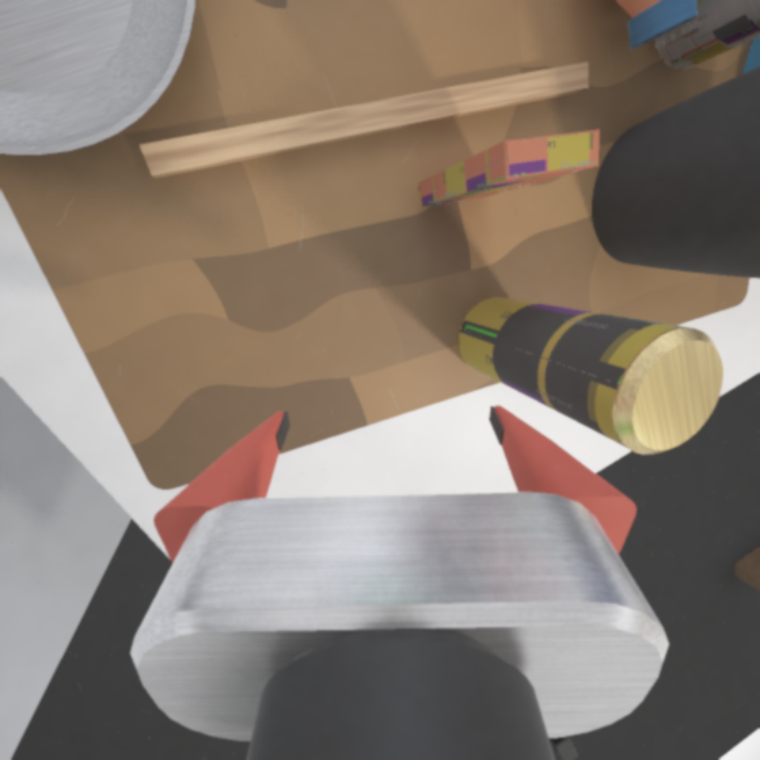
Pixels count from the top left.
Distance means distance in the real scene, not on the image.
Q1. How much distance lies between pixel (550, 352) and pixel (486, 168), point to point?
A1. 8.5cm

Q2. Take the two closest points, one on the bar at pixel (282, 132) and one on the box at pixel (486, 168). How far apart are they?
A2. 2.9cm

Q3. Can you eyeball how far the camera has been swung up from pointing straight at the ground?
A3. 24 degrees

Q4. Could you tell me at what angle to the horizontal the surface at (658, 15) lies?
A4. 55 degrees

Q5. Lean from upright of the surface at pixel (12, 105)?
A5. 66 degrees

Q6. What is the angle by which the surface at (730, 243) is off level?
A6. 88 degrees

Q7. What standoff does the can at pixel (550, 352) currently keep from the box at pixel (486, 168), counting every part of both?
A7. 6.2cm

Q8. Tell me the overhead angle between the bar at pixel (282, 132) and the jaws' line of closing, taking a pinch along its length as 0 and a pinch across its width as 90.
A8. 12 degrees

